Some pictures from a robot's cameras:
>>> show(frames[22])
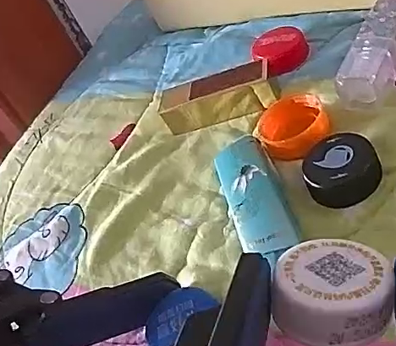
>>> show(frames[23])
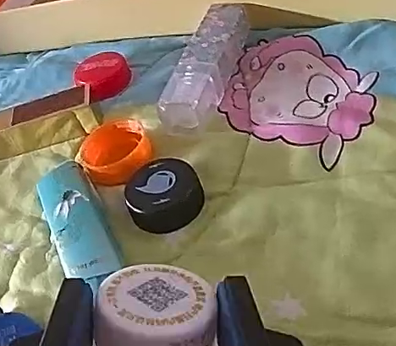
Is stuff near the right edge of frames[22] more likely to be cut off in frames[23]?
no
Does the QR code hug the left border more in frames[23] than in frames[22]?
yes
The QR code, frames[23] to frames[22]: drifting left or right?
right
